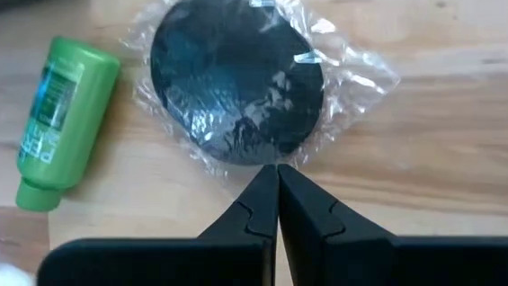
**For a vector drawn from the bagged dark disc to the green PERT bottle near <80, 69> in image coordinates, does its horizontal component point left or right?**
left

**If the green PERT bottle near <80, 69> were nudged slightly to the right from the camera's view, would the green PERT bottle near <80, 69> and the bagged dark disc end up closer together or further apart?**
closer together

